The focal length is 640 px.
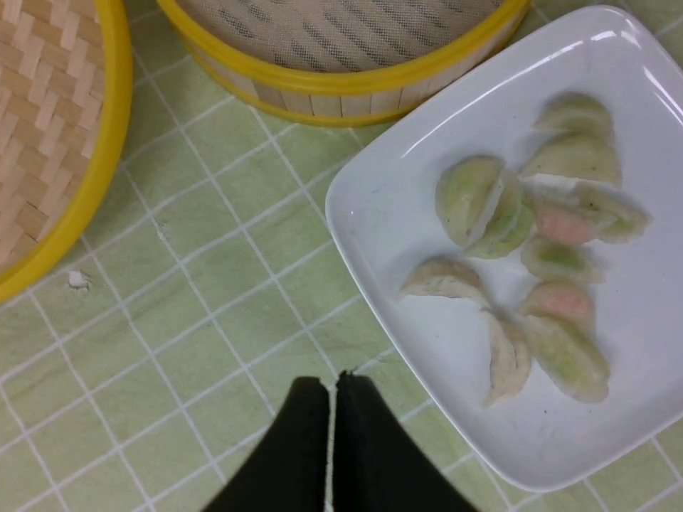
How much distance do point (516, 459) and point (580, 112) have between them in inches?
8.41

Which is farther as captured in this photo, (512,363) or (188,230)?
(188,230)

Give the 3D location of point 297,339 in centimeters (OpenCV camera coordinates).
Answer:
(-2.8, 5.4, 40.9)

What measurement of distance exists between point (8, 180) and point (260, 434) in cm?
22.7

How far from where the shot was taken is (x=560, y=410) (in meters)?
0.396

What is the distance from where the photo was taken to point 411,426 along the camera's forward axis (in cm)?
40.1

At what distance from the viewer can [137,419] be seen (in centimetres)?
40.9

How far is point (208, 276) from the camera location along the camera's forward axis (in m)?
0.416

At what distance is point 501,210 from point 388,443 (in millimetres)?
325

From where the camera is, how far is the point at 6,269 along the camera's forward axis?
38.0 cm

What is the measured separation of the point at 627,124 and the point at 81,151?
33.4cm

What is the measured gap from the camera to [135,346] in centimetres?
41.4

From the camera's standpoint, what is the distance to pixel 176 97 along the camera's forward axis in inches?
17.00

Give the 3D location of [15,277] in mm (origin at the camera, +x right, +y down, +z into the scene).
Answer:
(-183, 12, 355)

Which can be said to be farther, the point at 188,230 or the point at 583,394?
the point at 188,230

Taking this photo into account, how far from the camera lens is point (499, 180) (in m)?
0.402

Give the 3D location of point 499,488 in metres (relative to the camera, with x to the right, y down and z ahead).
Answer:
(0.096, 0.142, 0.395)

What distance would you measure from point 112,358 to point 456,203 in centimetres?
24.2

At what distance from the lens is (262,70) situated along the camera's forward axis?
359 millimetres

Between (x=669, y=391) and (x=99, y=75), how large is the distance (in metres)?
0.384
